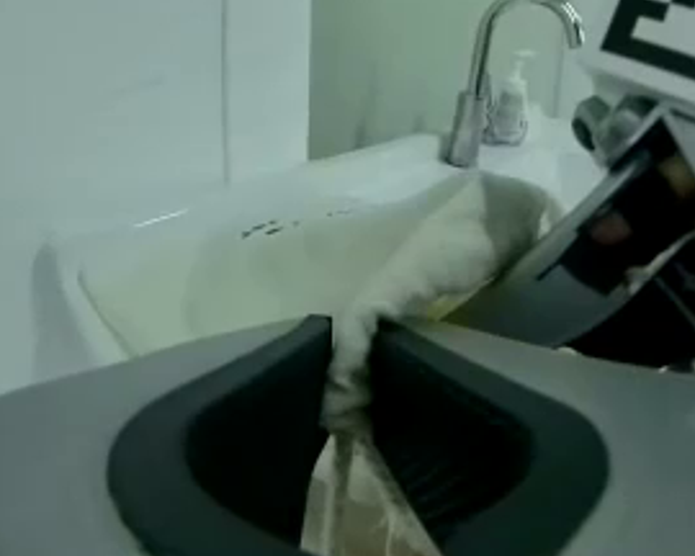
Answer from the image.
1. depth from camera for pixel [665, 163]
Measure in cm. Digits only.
10.1
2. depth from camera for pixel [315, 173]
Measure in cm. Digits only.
40.1
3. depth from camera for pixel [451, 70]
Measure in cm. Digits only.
75.4
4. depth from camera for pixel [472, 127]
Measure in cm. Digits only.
50.4
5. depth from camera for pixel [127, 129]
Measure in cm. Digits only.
26.0
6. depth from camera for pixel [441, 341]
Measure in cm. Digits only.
10.1
